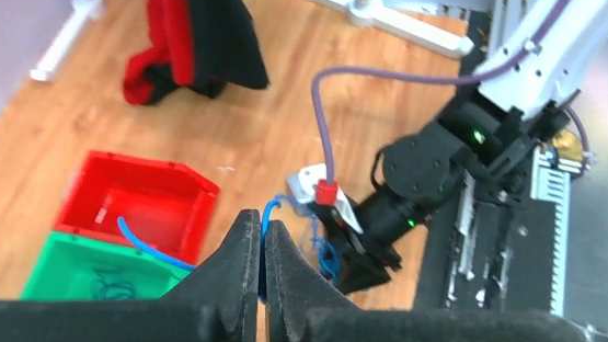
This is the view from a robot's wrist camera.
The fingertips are 46 centimeters off the table.
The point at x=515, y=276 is 0 centimeters above the table.
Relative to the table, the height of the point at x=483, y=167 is 19 centimeters.
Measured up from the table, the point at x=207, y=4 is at 26 centimeters.
